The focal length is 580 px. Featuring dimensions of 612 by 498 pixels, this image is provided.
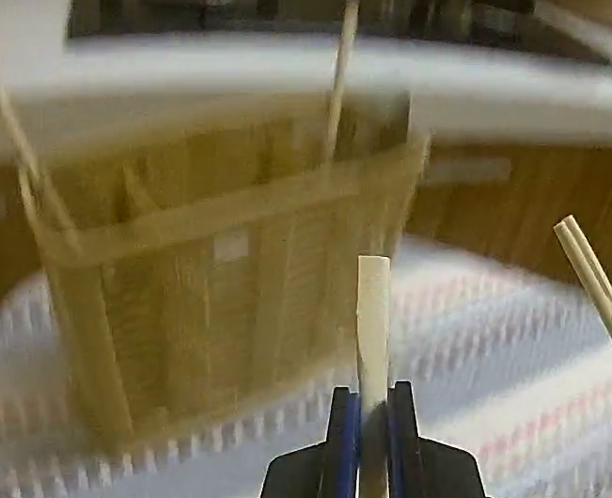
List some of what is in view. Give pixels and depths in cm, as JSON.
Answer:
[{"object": "single chopstick", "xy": [372, 317], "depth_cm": 13.2}]

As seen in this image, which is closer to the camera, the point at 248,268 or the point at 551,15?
the point at 248,268

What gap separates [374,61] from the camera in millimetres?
488

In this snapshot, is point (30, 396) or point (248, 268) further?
point (30, 396)

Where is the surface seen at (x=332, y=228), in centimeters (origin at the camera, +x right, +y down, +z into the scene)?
(1.2, -1.0, 27.0)

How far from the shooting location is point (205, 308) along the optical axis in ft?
0.82

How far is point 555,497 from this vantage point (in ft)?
0.95

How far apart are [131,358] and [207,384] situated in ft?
0.17

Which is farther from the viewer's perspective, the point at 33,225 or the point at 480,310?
the point at 480,310

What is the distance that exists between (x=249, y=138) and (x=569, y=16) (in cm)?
89.3

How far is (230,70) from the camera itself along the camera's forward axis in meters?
0.42

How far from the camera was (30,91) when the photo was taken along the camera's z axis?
36.0cm

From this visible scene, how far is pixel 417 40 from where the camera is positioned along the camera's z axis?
557mm

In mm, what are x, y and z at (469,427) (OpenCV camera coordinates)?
(96, 107, 325)

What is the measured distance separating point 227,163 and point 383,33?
322 millimetres

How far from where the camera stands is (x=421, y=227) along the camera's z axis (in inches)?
23.58

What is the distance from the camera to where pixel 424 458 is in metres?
0.09

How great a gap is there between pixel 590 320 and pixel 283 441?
0.26 meters
